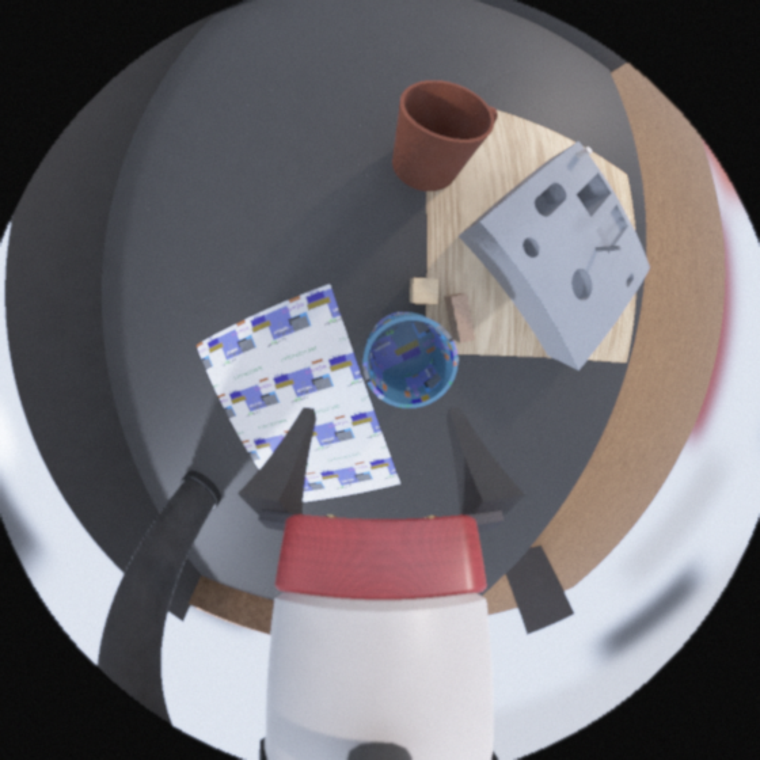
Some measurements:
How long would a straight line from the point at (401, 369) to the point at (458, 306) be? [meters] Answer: 0.099
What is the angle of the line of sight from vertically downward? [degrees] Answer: 20
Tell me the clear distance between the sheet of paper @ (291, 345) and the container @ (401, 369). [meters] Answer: 0.018
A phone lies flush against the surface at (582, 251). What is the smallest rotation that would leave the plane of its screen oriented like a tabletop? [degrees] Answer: 0
